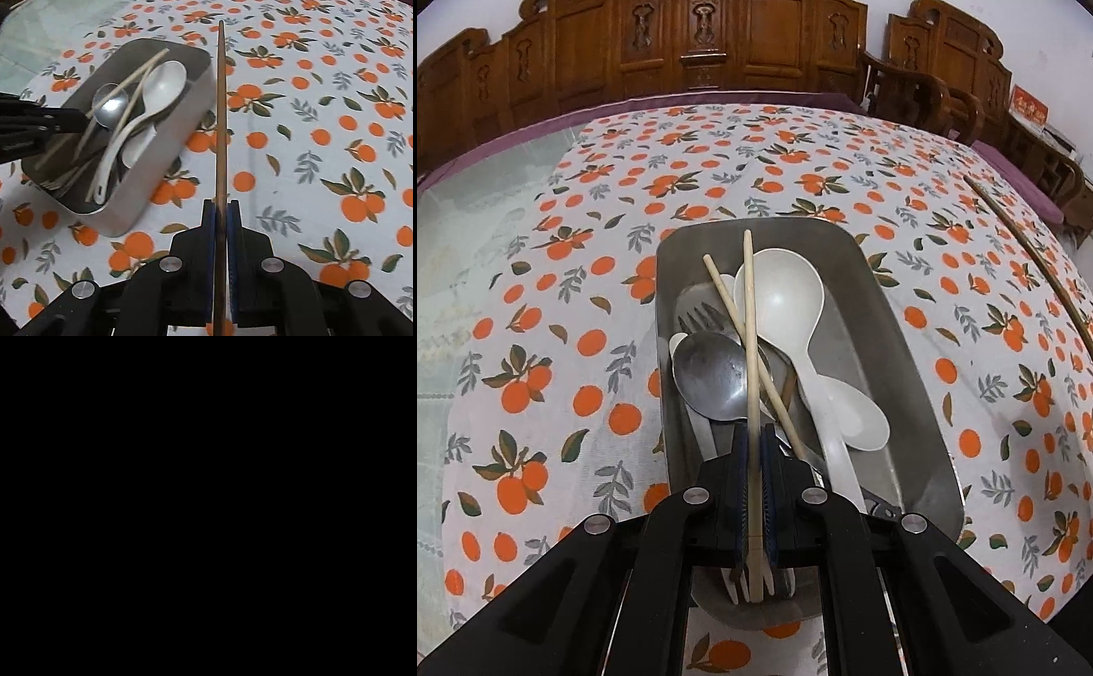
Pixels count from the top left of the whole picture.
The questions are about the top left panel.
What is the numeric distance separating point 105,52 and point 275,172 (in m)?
0.324

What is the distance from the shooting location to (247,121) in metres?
0.293

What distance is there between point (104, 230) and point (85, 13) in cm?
51.4

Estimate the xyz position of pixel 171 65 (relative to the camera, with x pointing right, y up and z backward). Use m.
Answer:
(-0.040, 0.114, -0.299)

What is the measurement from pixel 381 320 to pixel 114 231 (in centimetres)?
21.6

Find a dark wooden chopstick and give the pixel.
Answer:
[221,116]

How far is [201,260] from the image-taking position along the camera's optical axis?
0.088 meters

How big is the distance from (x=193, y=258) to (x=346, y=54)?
375 mm

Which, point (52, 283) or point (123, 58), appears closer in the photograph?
point (52, 283)

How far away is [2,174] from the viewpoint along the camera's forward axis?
29.3 cm

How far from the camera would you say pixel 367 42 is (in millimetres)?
353

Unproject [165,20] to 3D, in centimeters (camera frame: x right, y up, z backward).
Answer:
(-7.4, 25.2, -42.9)

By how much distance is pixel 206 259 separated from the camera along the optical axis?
8.8 centimetres

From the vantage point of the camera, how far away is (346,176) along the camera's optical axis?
0.246 meters

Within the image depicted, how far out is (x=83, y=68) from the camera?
15.06 inches

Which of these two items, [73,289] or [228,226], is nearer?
[73,289]

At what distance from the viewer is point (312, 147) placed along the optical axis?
0.878 feet

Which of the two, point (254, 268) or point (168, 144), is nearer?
point (254, 268)
